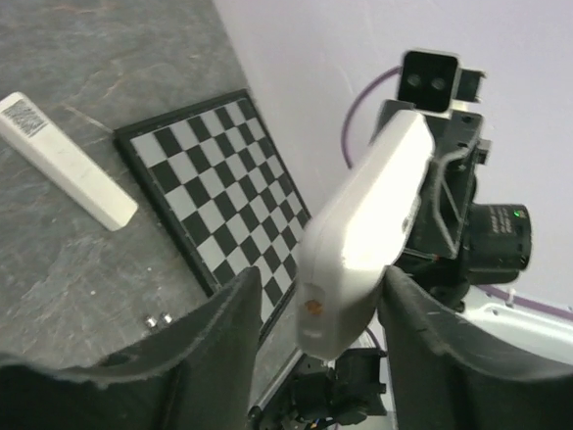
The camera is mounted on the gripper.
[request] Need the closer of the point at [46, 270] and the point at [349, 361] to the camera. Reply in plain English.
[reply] The nearer one is the point at [46, 270].
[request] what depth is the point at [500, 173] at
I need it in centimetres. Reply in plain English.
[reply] The camera is 69.1 cm from the point at [500, 173].
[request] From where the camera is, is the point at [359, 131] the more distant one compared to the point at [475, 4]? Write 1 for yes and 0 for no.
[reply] 1
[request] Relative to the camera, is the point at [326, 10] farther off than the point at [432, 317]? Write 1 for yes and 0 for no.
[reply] 1
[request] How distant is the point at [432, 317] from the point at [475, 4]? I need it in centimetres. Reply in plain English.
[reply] 70.1 cm or so.
